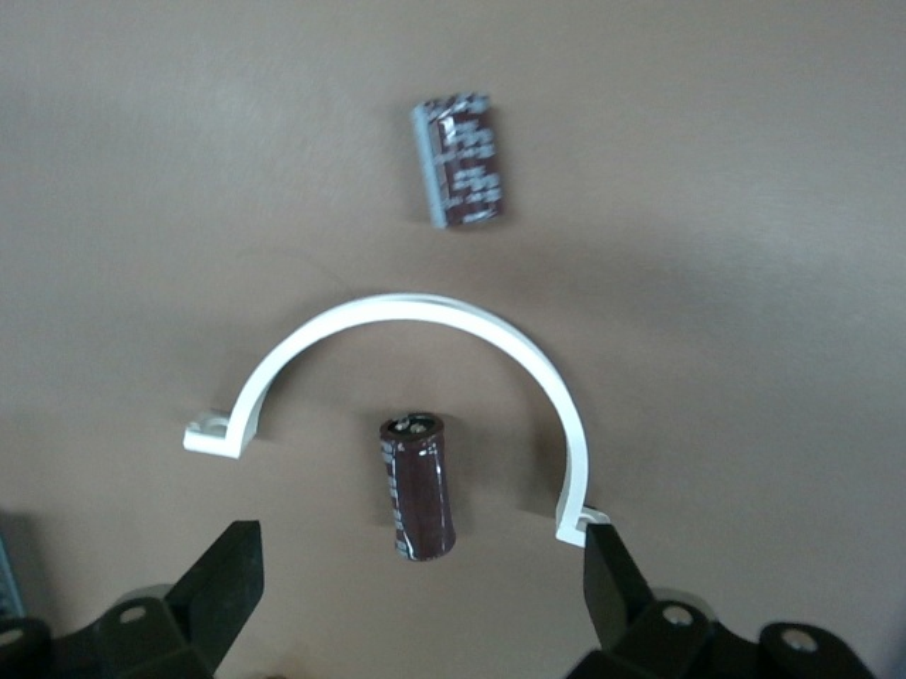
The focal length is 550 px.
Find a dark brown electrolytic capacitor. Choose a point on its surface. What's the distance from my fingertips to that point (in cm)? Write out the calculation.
Where the fingertips would meet: pixel (423, 552), depth: about 16.4 cm
Dark brown electrolytic capacitor: pixel (419, 485), depth: about 24.1 cm
Forward = object depth - fingertip depth = 24.1 - 16.4 = 7.7 cm
Right of the fingertips: about -0.6 cm
Down from the fingertips: about -0.1 cm
Distance = sqrt(forward^2 + right^2 + down^2) = sqrt(7.7^2 + (-0.6)^2 + (-0.1)^2) = 7.7 cm
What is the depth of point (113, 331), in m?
0.252
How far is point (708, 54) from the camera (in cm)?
21.9
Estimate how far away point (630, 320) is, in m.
0.248
